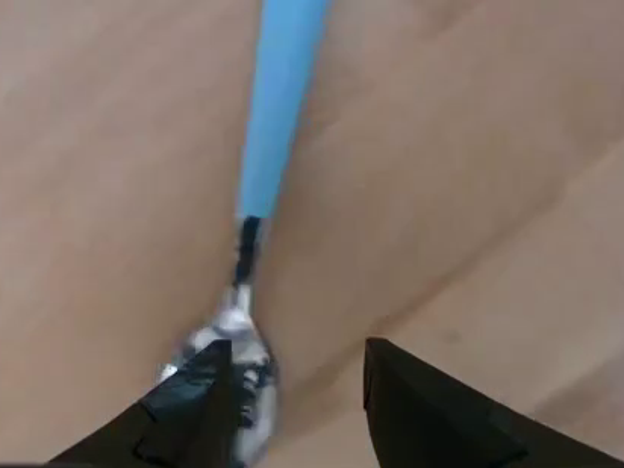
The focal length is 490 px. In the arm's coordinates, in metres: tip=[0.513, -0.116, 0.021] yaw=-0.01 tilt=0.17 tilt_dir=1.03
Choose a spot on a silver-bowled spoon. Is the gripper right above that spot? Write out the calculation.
Silver-bowled spoon: pixel (252, 259)
Spot straight below the gripper: (283, 339)
Gap right in the image ~ -0.008 m
Gap up in the image ~ 0.021 m
Image right, in the arm's axes = (cos(yaw), sin(yaw)) = (cos(-0.01), sin(-0.01)) = (1.000, -0.010)
Image up, in the arm's axes = (-sin(yaw), cos(yaw)) = (0.010, 1.000)
Move = gap right * image right + gap up * image up = -0.008 * (1.000, -0.010) + 0.021 * (0.010, 1.000) = (-0.008, 0.021) m
Goal = tip + move = (0.513, -0.116) + (-0.008, 0.021) = (0.505, -0.095) m
Distance to move = sqrt((-0.008)**2 + 0.021**2) = 0.022 m
Lined up (within 0.02 m)? 0.022 >= 0.02, so no
